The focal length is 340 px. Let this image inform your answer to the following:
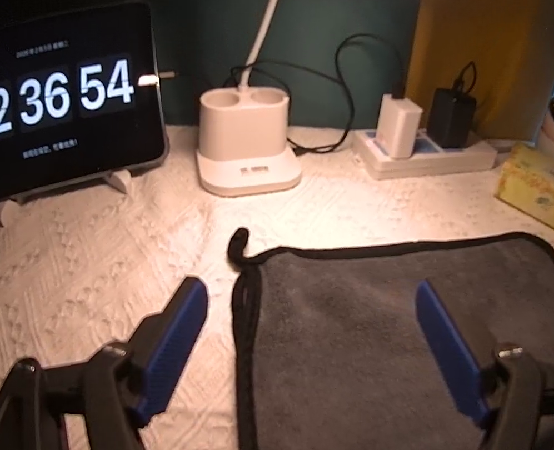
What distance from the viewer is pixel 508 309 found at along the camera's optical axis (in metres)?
0.214

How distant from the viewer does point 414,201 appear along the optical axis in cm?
33.0

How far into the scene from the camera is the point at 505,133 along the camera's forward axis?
41.5 centimetres

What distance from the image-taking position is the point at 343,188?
34.1 centimetres

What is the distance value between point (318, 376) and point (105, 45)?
1.148 ft

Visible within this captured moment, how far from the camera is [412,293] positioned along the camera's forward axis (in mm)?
233

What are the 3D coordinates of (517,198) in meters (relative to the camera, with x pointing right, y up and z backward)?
(0.270, 0.025, -0.315)

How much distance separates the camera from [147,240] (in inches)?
10.54

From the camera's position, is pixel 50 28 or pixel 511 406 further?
pixel 50 28

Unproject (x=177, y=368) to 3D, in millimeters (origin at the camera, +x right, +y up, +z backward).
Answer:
(-27, -38, -81)

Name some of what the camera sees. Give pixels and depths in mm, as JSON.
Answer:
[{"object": "power strip", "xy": [428, 156], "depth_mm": 355}, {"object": "grey towel", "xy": [399, 336], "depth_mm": 201}, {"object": "lit desk lamp", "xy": [249, 147], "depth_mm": 341}, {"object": "tablet clock", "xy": [52, 126], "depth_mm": 276}]

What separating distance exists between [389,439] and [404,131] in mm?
287

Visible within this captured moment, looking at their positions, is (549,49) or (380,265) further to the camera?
(549,49)

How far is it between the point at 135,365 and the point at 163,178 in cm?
28.9

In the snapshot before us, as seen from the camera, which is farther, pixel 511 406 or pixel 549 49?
pixel 549 49

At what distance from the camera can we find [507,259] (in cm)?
25.5

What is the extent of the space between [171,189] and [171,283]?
115 mm

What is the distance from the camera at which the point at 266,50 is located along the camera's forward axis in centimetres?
33.4
